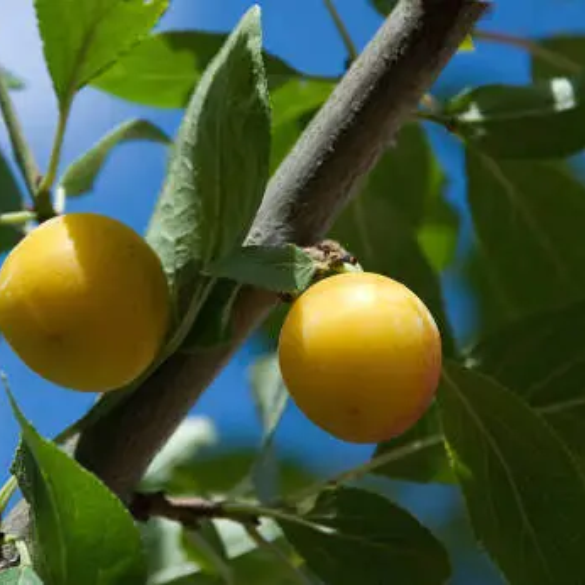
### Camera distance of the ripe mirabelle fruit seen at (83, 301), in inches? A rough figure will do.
Around 9 inches.

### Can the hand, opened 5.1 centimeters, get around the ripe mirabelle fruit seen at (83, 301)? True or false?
true

